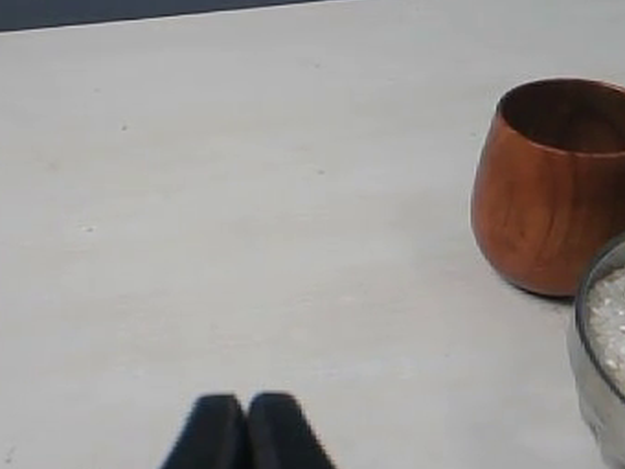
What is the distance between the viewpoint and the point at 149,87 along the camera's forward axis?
0.57 metres

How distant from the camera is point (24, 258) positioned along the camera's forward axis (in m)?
0.43

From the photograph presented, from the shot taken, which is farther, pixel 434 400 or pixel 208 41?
pixel 208 41

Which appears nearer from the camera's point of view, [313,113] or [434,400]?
[434,400]

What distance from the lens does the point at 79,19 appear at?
0.94m

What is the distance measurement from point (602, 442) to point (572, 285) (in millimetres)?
110

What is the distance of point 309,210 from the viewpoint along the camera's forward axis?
1.512 ft

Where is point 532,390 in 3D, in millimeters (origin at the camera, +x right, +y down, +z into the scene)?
(85, 61, 363)

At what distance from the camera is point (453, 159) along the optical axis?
19.78 inches

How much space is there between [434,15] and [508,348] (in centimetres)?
34.6

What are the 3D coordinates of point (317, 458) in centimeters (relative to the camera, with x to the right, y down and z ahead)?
(0.0, 2.4, 9.8)

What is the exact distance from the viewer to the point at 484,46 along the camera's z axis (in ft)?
2.02

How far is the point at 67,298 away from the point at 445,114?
25.6cm

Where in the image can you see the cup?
(567, 183)

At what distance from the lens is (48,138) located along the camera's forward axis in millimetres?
519

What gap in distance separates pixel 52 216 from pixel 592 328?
0.27 meters

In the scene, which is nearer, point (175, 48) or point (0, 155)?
point (0, 155)

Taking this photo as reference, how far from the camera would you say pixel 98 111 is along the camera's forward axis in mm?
546
